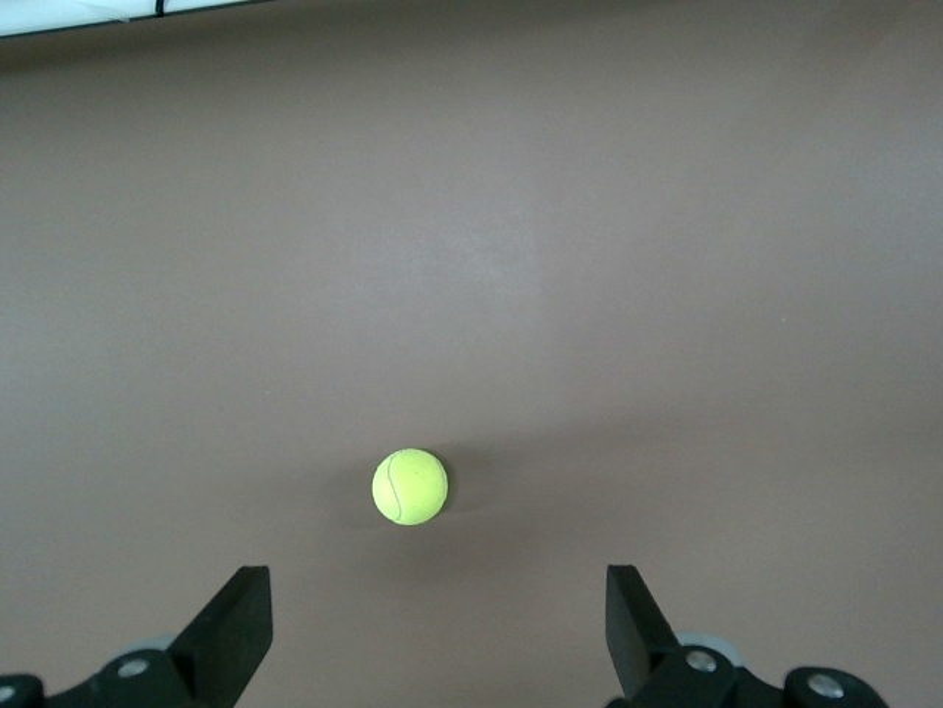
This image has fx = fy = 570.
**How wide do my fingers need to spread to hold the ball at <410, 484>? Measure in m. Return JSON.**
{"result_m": 0.066}

